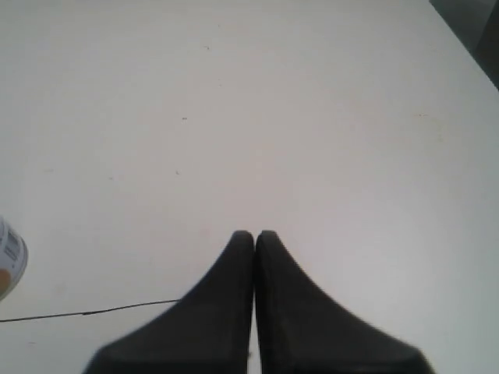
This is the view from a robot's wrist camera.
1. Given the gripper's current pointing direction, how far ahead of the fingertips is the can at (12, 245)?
107 millimetres
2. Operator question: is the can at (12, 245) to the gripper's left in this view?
yes
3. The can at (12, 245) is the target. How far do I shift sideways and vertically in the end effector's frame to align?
144 millimetres to the left and 51 millimetres down
